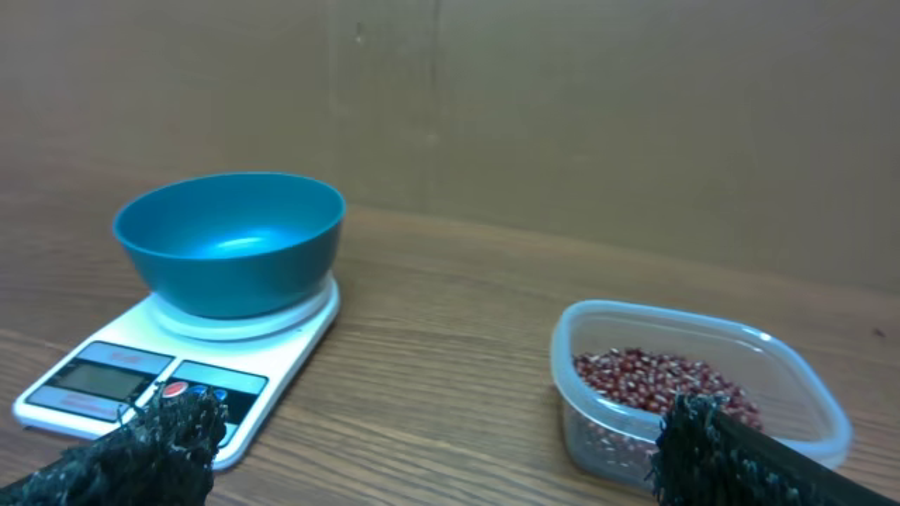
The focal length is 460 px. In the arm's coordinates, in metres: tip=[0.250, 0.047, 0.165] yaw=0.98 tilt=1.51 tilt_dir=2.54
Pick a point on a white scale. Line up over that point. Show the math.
White scale: pixel (239, 357)
Going straight down, the gripper lands: below the picture
Error right in the picture: about -0.136 m
Error up in the picture: about 0.186 m
Picture right, in the arm's axes = (cos(yaw), sin(yaw)) = (cos(0.98), sin(0.98)) = (0.557, 0.830)
Picture up, in the arm's axes = (-sin(yaw), cos(yaw)) = (-0.830, 0.557)
Move = error right * picture right + error up * picture up = -0.136 * (0.557, 0.830) + 0.186 * (-0.830, 0.557) = (-0.230, -0.009) m
Target = tip + move = (0.250, 0.047) + (-0.230, -0.009) = (0.020, 0.038) m
Length of the move = sqrt((-0.230)^2 + (-0.009)^2) = 0.230 m
Lined up already (within 0.02 m)? 0.230 >= 0.02, so no
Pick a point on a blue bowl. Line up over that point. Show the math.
Blue bowl: pixel (227, 236)
Going straight down, the gripper lands: below the picture
Error right in the picture: about -0.195 m
Error up in the picture: about 0.315 m
Picture right, in the arm's axes = (cos(yaw), sin(yaw)) = (cos(0.98), sin(0.98)) = (0.557, 0.830)
Picture up, in the arm's axes = (-sin(yaw), cos(yaw)) = (-0.830, 0.557)
Move = error right * picture right + error up * picture up = -0.195 * (0.557, 0.830) + 0.315 * (-0.830, 0.557) = (-0.370, 0.014) m
Target = tip + move = (0.250, 0.047) + (-0.370, 0.014) = (-0.120, 0.061) m
Length of the move = sqrt((-0.370)^2 + 0.014^2) = 0.370 m
Lined up already (within 0.02 m)? 0.370 >= 0.02, so no
